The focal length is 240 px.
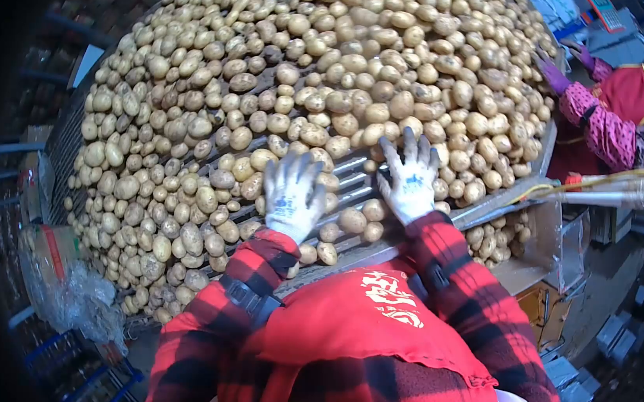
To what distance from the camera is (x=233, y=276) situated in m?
0.347

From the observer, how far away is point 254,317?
1.101ft

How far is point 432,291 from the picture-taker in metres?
0.340

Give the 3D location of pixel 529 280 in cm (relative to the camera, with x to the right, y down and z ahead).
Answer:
(59.2, 23.2, 47.2)

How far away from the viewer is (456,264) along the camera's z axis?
31.6 cm

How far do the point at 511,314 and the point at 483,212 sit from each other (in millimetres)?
273

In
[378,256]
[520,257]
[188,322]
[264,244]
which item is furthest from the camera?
[520,257]

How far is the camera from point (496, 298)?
248 mm

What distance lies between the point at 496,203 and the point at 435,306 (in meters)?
0.285

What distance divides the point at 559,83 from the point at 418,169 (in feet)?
1.694

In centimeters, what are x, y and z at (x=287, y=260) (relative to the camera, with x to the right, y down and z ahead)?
(-5.7, 9.4, 37.5)

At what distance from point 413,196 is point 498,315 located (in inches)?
9.60

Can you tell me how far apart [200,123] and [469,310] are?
2.004ft

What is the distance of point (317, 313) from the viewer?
9.51 inches

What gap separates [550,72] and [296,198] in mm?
740

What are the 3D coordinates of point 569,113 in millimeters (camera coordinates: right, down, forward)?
(619, -241, 332)

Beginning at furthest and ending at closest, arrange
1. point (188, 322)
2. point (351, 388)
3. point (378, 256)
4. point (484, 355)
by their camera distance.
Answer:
1. point (378, 256)
2. point (188, 322)
3. point (484, 355)
4. point (351, 388)

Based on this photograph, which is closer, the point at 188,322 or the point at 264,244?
the point at 188,322

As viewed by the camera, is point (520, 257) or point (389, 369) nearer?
point (389, 369)

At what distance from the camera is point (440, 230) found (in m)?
0.345

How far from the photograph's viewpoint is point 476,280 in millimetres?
283

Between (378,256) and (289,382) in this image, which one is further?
(378,256)

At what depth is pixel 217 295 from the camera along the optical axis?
325mm
